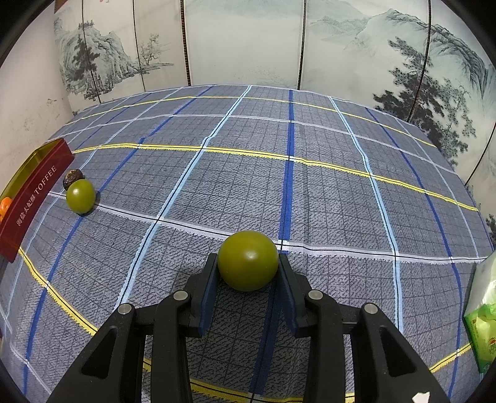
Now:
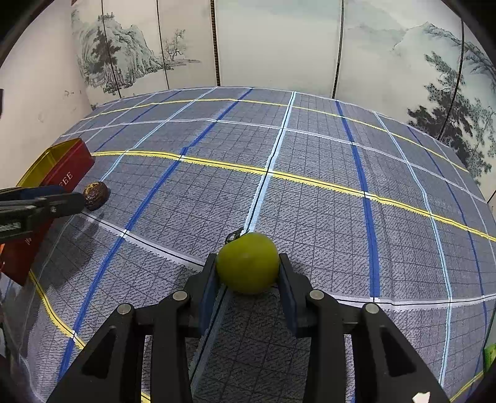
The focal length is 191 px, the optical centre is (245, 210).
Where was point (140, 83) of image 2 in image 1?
[118, 88]
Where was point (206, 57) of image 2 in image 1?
[178, 60]
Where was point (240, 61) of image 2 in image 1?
[208, 62]
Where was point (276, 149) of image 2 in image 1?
[215, 131]
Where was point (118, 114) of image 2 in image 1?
[96, 118]
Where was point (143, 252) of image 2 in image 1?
[102, 213]
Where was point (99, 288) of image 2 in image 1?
[69, 243]
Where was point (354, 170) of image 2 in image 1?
[284, 141]
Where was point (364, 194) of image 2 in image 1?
[288, 158]
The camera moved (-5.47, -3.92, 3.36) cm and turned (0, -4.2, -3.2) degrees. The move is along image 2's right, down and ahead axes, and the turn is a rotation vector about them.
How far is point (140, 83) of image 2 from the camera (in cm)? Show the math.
Match in image 1: (118, 88)
Lens distortion: too large to triangulate
Estimated depth ≈ 95.0 cm
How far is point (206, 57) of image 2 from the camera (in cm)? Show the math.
Match in image 1: (178, 60)
Lens distortion: too large to triangulate
Estimated depth ≈ 65.0 cm
